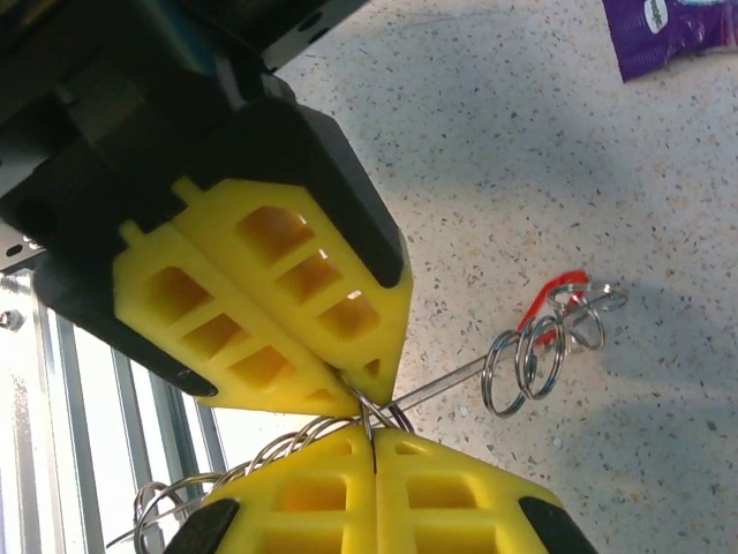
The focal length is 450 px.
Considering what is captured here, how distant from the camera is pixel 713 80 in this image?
0.779ft

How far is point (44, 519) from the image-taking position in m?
0.220

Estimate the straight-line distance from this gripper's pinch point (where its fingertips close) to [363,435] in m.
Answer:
0.011

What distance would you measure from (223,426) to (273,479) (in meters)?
0.170

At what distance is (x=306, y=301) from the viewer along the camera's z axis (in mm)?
82

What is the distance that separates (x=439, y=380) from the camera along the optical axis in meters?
0.211

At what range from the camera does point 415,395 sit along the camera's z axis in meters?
0.210

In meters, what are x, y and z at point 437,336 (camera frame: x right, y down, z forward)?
(0.032, 0.026, 0.218)

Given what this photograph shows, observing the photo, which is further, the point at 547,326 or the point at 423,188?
the point at 423,188

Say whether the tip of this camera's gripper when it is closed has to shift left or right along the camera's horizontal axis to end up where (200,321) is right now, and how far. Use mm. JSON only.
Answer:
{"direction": "left", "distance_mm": 31}

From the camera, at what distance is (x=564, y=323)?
0.209m

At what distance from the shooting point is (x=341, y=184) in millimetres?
69

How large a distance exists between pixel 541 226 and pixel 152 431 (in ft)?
0.729

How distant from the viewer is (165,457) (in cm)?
22.2

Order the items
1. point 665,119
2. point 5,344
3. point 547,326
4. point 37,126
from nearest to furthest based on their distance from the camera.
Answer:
point 37,126 < point 547,326 < point 665,119 < point 5,344

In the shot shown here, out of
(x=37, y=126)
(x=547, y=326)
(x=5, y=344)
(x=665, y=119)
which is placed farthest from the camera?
(x=5, y=344)

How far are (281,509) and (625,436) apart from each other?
177 millimetres

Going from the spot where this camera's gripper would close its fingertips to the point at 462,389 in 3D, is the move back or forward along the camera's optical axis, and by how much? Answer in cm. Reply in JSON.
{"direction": "forward", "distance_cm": 11.5}

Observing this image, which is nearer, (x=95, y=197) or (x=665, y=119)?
(x=95, y=197)

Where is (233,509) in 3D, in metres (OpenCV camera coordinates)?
(-0.019, 0.031, 0.061)

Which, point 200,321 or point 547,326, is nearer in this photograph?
point 200,321

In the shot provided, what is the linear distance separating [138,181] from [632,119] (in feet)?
0.838

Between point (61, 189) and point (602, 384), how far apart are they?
0.680 feet

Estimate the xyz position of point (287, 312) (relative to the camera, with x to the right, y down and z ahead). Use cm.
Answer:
(-1.5, 0.6, 8.2)

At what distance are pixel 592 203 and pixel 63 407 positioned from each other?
0.295 m

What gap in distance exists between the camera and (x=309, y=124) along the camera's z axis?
0.064 meters

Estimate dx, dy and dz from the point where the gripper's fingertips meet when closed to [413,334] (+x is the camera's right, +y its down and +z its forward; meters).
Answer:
(0.019, -0.009, 0.127)
